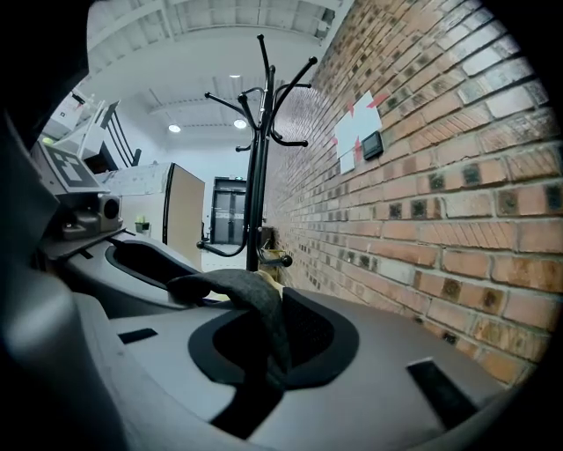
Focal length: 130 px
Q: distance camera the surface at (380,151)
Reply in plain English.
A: The surface at (380,151) sits about 34.8 cm away.
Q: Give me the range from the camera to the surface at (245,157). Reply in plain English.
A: The camera is 481.8 cm from the surface at (245,157).
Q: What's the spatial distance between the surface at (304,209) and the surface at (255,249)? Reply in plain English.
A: My estimate is 79.3 cm.
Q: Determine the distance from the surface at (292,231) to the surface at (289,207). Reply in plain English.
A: Roughly 29.8 cm in a straight line.
